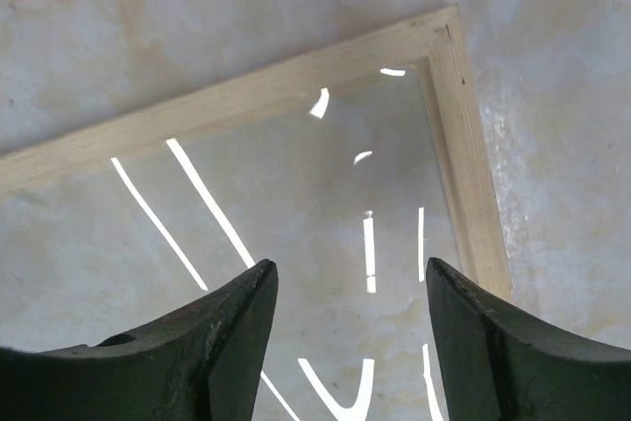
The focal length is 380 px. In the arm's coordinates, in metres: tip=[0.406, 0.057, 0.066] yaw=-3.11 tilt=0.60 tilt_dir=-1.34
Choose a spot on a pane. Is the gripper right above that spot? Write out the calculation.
Pane: pixel (315, 181)
Where the gripper would land: (365, 226)
Offset right in the image: about -0.025 m
Offset up in the image: about 0.023 m
Image right, in the arm's axes = (cos(yaw), sin(yaw)) = (cos(-3.11), sin(-3.11)) = (-1.000, -0.032)
Image up, in the arm's axes = (-sin(yaw), cos(yaw)) = (0.032, -1.000)
Move = offset right * image right + offset up * image up = -0.025 * (-1.000, -0.032) + 0.023 * (0.032, -1.000) = (0.026, -0.022) m
Target = tip + move = (0.406, 0.057) + (0.026, -0.022) = (0.432, 0.035) m
Distance to move = sqrt(0.026^2 + (-0.022)^2) = 0.034 m
Lined up (within 0.02 m)? 0.034 >= 0.02, so no
